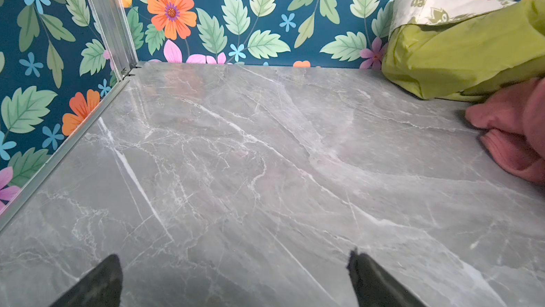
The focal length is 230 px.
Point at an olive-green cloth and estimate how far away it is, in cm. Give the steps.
Location: (455, 61)
Opposite edges: (480, 15), (497, 89)
Apparent span = sqrt((497 - 480)^2 + (89 - 15)^2) = 76 px
True span: about 8.3 cm
Depth = focal length * true span / apparent span = 230 * 8.3 / 76 = 25.1 cm
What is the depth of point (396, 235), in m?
0.191
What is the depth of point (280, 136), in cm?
28.3
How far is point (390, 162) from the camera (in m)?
0.249
